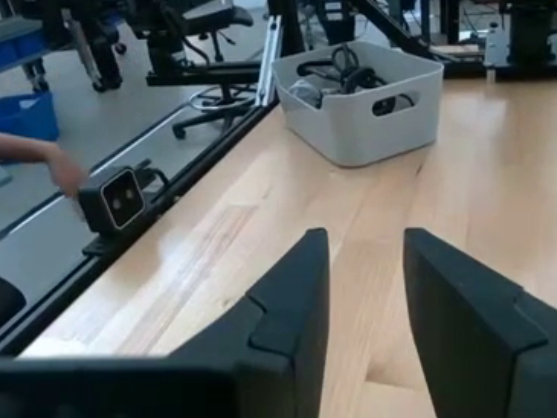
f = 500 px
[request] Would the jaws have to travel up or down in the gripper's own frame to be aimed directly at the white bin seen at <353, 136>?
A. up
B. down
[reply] B
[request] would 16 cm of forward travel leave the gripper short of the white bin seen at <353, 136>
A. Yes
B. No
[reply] A
